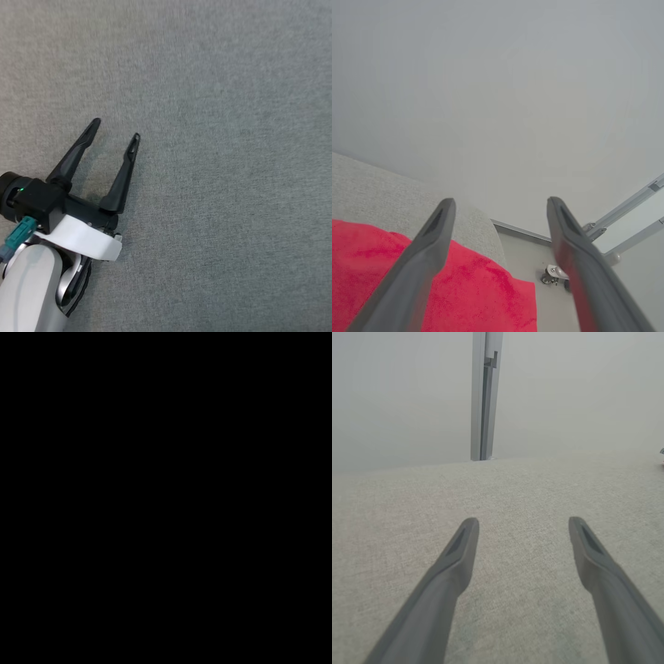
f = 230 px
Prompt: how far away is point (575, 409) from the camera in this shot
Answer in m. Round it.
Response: 0.70 m

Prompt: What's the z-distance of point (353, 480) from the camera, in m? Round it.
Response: 0.25 m

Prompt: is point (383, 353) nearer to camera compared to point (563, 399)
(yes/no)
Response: Yes

